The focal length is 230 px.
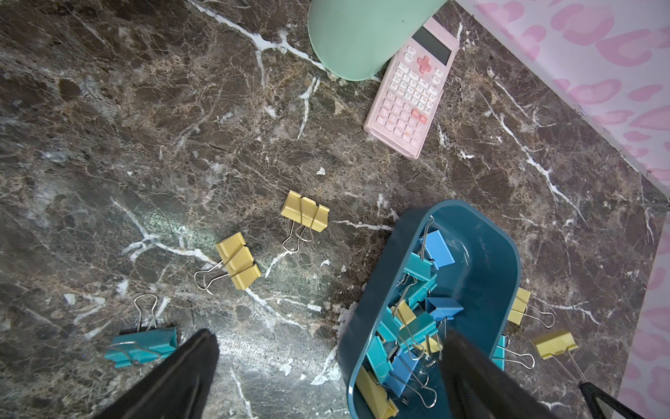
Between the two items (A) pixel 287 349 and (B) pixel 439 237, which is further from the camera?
(B) pixel 439 237

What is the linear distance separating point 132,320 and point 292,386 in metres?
0.180

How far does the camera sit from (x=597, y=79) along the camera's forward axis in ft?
1.256

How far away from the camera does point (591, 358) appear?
17.27 inches

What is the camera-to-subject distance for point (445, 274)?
32.6 cm

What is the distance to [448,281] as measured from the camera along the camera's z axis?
0.329 m

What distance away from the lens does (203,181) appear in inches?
9.40

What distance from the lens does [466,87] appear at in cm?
33.3

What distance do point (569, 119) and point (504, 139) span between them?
0.515 feet

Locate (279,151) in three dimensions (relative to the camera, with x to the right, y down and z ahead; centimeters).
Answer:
(-5.3, -5.9, 26.0)

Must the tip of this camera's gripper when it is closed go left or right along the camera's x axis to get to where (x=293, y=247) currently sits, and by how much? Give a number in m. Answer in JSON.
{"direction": "left", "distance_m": 0.038}

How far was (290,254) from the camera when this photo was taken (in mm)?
267

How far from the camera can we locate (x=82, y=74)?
8.18 inches

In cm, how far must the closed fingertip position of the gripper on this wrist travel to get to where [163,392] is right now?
5.5

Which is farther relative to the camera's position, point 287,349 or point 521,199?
point 521,199

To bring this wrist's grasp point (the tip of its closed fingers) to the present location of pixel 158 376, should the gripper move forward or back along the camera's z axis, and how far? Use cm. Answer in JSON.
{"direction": "back", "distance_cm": 2.9}

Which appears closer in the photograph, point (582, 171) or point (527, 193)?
point (527, 193)

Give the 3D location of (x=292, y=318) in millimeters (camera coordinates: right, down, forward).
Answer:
(-40, 118, 269)

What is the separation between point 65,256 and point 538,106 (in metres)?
0.630

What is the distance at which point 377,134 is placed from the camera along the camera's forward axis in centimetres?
28.4

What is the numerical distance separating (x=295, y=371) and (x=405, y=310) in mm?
148

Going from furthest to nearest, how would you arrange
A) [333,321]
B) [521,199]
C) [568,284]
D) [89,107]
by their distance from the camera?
[568,284], [521,199], [333,321], [89,107]

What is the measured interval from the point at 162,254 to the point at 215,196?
0.235ft

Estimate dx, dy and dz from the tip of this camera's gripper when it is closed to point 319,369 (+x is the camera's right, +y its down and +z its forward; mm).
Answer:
(-9, 130, 186)

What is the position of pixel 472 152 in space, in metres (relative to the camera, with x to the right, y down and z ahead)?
(0.211, -0.077, 0.340)

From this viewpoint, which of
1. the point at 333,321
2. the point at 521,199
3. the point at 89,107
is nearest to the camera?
the point at 89,107

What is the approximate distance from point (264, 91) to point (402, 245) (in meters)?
0.214
